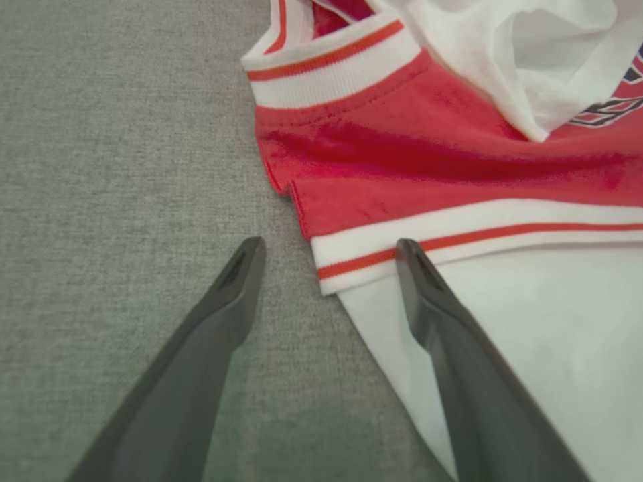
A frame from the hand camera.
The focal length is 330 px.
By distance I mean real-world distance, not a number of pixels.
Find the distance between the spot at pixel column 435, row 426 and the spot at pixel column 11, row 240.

0.139 m

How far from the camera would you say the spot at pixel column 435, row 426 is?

0.093 m

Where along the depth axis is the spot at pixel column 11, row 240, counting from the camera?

0.098 m

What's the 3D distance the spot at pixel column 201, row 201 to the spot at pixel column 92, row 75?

0.080 m

